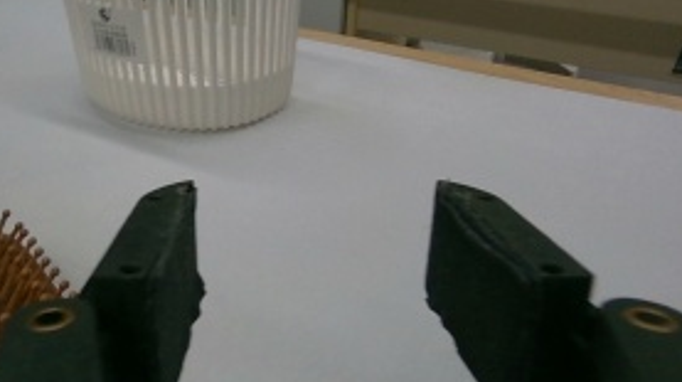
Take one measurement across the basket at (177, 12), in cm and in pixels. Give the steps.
Actual size ≈ 13.7 cm
Endpoints: (67, 12), (296, 12)
Apparent size = 296 - 67 = 229 px
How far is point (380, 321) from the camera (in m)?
0.200
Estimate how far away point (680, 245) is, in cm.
23.9
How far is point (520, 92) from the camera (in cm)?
38.9
